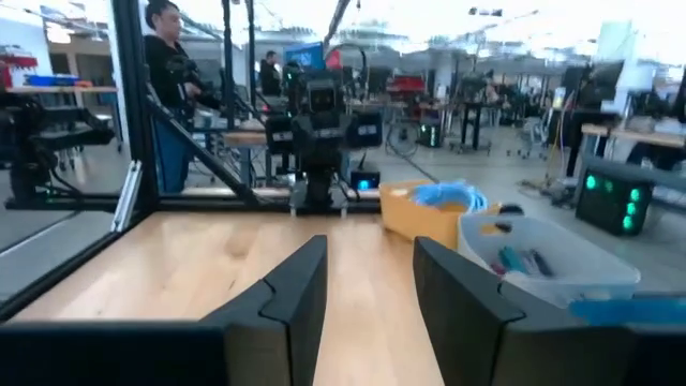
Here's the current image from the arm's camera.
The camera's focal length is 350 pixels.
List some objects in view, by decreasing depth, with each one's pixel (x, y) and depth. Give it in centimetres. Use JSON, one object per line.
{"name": "black device with green lights", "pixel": [430, 135], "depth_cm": 548.2}
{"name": "blue plastic object", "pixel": [58, 80], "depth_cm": 394.8}
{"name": "black device with green lights", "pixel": [616, 205], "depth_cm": 292.0}
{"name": "yellow box", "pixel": [400, 214], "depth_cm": 63.9}
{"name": "blue cable bundle", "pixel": [471, 197], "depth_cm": 62.9}
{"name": "clear plastic bin", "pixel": [581, 269], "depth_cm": 42.9}
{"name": "blue plastic object", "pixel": [660, 310], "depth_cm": 34.0}

